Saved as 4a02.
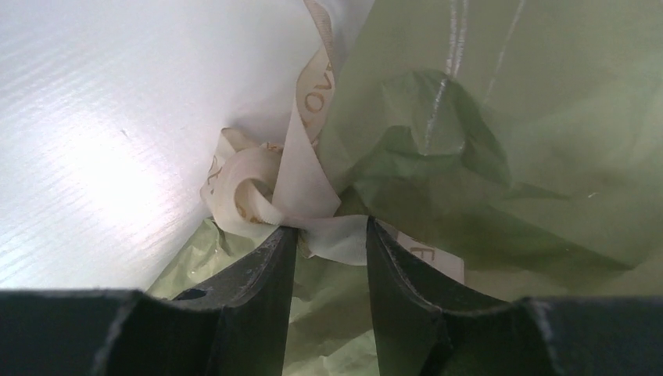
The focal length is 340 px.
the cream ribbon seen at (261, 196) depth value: 132 millimetres
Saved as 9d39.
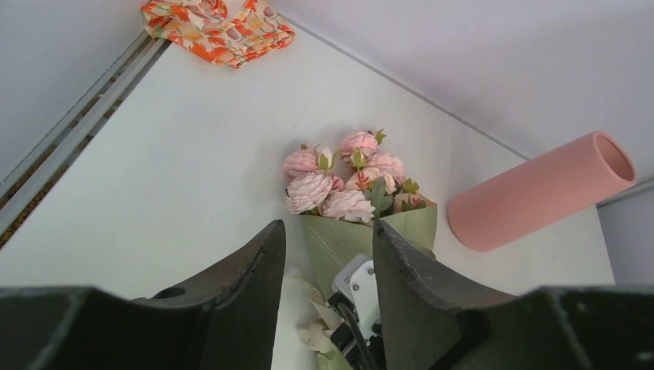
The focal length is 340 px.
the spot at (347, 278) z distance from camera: 300 millimetres
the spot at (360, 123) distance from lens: 669 millimetres
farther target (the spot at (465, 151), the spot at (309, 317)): the spot at (465, 151)
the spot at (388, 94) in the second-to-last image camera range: 121 millimetres
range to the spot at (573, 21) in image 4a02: 112 millimetres
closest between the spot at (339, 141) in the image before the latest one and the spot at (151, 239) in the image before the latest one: the spot at (339, 141) in the image before the latest one
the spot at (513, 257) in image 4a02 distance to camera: 145 millimetres
